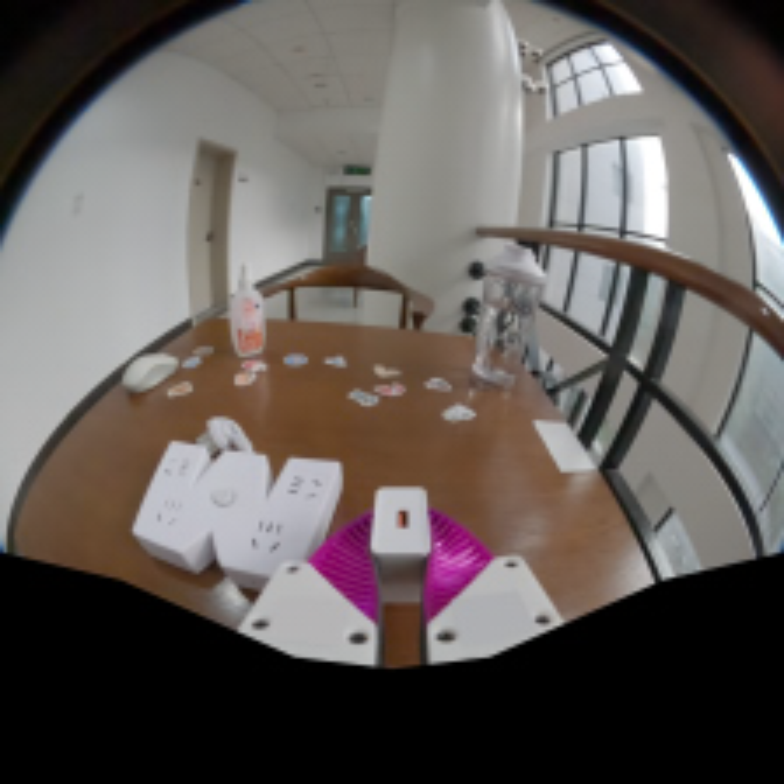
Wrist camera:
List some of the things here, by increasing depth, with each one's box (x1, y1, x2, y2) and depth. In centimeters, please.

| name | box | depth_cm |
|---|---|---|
| white power strip | [214, 458, 343, 592] | 19.3 |
| white paper card | [536, 420, 595, 472] | 31.8 |
| white computer mouse | [122, 354, 178, 392] | 32.9 |
| clear plastic bottle | [472, 245, 546, 388] | 35.3 |
| small sticker | [441, 402, 476, 424] | 38.0 |
| small sticker | [350, 388, 378, 406] | 38.7 |
| clear plastic bottle | [231, 266, 266, 357] | 41.3 |
| wooden chair | [259, 262, 434, 329] | 87.3 |

